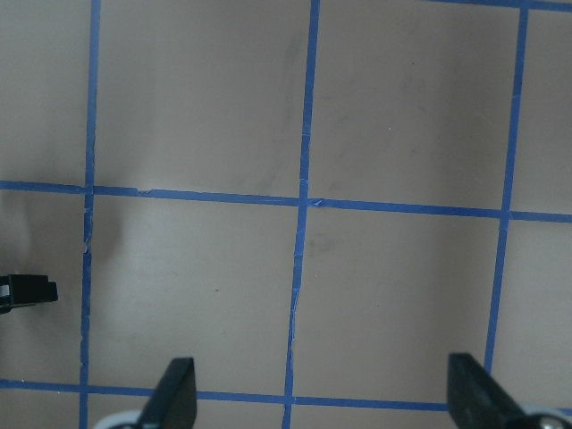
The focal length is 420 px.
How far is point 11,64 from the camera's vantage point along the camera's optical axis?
456 mm

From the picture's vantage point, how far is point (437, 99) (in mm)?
466

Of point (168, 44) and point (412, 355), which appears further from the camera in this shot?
point (412, 355)

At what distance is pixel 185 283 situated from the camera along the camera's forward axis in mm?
478

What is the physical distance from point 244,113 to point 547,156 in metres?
0.348

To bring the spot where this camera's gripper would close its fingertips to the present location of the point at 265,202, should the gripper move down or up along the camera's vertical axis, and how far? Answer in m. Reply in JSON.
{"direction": "up", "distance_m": 0.073}

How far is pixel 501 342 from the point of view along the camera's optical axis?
0.489 metres

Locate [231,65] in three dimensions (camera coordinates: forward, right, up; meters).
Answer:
(0.459, -0.061, 0.167)

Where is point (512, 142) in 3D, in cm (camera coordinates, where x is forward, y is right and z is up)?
(47.0, 25.6, 8.4)

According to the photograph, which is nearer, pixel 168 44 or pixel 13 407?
pixel 168 44

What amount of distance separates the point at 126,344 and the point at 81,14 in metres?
0.374

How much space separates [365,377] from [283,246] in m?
0.184

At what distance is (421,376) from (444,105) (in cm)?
31.6

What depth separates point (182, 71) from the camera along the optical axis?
459 mm

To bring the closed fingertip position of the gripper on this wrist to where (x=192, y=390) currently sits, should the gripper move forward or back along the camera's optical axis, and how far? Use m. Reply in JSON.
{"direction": "back", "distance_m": 0.019}

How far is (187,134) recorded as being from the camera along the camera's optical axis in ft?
1.524

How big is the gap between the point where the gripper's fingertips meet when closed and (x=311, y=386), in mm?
360

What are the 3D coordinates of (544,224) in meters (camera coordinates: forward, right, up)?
(0.478, 0.298, -0.010)

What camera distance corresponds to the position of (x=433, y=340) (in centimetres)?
48.7

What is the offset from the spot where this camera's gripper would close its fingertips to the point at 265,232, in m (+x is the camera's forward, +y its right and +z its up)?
(0.314, -0.037, 0.039)

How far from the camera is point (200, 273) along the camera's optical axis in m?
0.477

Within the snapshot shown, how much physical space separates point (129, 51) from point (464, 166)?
396 mm

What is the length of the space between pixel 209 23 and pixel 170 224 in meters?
0.227

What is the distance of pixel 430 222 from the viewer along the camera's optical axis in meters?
0.477
